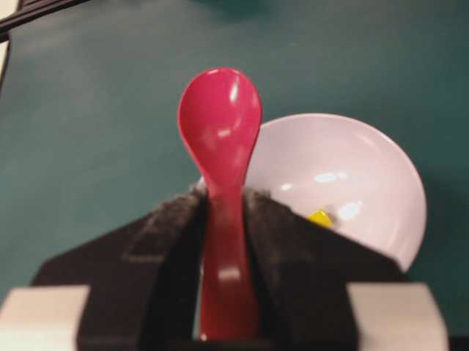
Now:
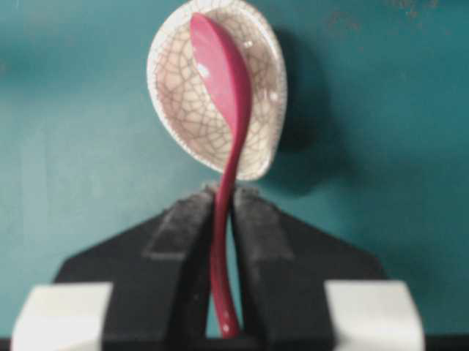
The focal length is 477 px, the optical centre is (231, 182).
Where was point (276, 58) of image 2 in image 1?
out of view
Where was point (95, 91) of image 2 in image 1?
out of view
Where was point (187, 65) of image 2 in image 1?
out of view
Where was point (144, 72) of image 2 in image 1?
out of view
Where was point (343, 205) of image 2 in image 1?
out of view
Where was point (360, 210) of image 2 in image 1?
out of view
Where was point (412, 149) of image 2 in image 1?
out of view
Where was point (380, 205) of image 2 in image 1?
out of view
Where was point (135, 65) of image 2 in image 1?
out of view
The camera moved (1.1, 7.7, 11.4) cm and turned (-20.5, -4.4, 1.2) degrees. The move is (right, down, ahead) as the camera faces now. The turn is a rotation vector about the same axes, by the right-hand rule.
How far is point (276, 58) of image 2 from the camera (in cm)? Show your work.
Match in image 1: out of view, so can't triangulate
Estimated depth ≈ 19.1 cm
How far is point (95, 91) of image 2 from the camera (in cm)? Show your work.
Match in image 1: out of view, so can't triangulate
Estimated depth ≈ 24.9 cm
